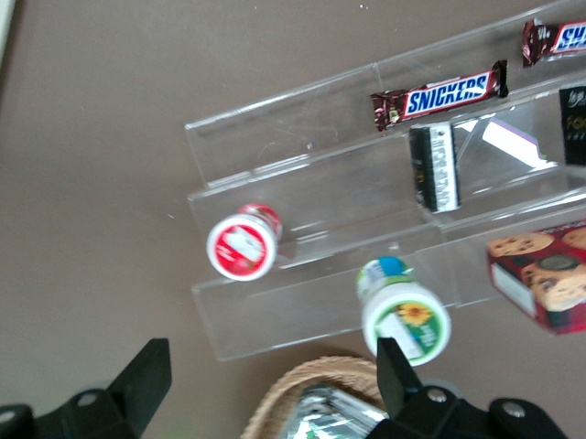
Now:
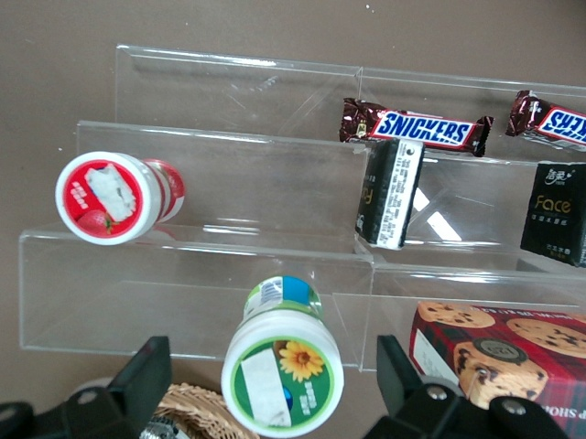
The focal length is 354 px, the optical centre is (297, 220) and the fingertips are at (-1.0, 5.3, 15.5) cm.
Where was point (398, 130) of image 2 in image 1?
[425, 104]
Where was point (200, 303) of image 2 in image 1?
[324, 296]
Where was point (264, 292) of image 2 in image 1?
[369, 274]
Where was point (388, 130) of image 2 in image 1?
[416, 107]
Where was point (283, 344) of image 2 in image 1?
[398, 307]
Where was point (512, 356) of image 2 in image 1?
[566, 265]
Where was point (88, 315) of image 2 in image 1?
[254, 327]
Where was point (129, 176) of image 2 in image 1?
[251, 229]
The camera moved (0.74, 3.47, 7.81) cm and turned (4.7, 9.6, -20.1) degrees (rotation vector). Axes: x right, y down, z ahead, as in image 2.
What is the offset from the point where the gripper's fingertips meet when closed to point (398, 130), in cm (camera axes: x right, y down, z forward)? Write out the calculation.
In image 1: (425, 104)
Lens distortion: small
Without the rotation = (425, 104) rotated by (-4.7, -9.6, 20.1) degrees = (385, 177)
Disparity in y = 177 - 130 = 47 px
Pixels from centre = 177 - 220 = -43 px
Depth = (focal length * move down - pixels from centre * move ahead) / disparity = (354 * 3.47 - (-43) * 7.81) / 47 = (1228.38 - (-335.83)) / 47 = 1564.21 / 47 = 33.3 cm
Right of the camera = (x - centre x) * depth / focal length = (398 - 297) * 33.3 / 354 = 9.5 cm
Down from the camera = (y - centre y) * depth / focal length = (130 - 220) * 33.3 / 354 = -8.5 cm
From the fingertips = (right, down, depth) - fingertips = (9.5, -8.5, 33.3) - (-1.0, 5.3, 15.5) = (10.5, -13.8, 17.8) cm
Between the fingers? no
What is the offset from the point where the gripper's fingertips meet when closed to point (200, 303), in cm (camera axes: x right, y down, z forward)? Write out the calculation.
In image 1: (324, 296)
Lens distortion: small
Without the rotation = (324, 296) rotated by (-4.7, -9.6, 20.1) degrees = (232, 322)
Disparity in x = 232 - 200 = 32 px
Pixels from centre = 232 - 297 = -65 px
Depth = (focal length * move right - pixels from centre * move ahead) / disparity = (354 * 0.74 - (-65) * 7.81) / 32 = (261.96 - (-507.65)) / 32 = 769.61 / 32 = 24.1 cm
Right of the camera = (x - centre x) * depth / focal length = (200 - 297) * 24.1 / 354 = -6.6 cm
Down from the camera = (y - centre y) * depth / focal length = (303 - 220) * 24.1 / 354 = 5.7 cm
From the fingertips = (right, down, depth) - fingertips = (-6.6, 5.7, 24.1) - (-1.0, 5.3, 15.5) = (-5.6, 0.4, 8.6) cm
Between the fingers? no
